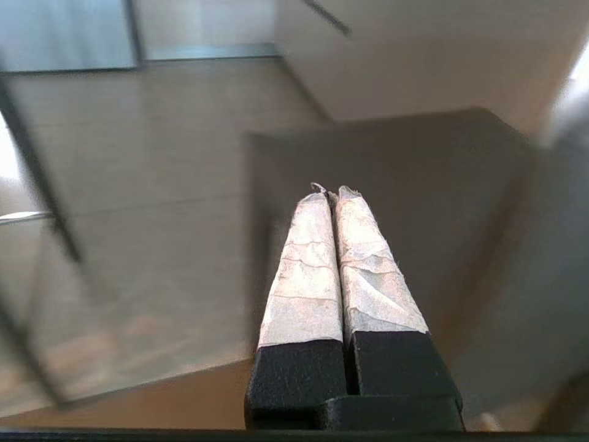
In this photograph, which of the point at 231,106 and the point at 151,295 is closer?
the point at 151,295

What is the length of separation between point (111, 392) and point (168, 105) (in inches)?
53.67

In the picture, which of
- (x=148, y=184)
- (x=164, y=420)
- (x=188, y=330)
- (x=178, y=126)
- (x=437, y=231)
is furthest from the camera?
(x=178, y=126)

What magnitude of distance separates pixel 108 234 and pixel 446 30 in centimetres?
106.3

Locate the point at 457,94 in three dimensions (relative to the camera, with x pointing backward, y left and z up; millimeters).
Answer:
(-910, -375, 290)

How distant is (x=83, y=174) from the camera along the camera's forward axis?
140.0cm

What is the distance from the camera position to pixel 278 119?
183.9 centimetres

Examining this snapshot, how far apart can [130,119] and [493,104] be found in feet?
4.782

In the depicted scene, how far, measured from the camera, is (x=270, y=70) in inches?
88.78

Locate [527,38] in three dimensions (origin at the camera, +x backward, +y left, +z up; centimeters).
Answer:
(-71.1, -42.2, 33.0)

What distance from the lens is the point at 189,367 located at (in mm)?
892

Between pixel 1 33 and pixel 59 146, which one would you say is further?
pixel 1 33

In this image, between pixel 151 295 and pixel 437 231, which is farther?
pixel 151 295

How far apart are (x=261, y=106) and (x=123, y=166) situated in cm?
74.9

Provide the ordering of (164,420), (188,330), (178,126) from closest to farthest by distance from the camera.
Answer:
(164,420)
(188,330)
(178,126)

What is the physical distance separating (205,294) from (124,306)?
20.1cm

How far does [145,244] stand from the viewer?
117.2 cm

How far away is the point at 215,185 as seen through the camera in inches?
55.98

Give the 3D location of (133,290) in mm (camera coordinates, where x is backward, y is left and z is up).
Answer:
(-1041, 424, -182)

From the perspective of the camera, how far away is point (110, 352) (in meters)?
0.901

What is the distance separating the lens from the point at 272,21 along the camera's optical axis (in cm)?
223.0

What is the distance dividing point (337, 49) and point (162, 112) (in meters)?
0.823

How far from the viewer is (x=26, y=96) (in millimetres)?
1789
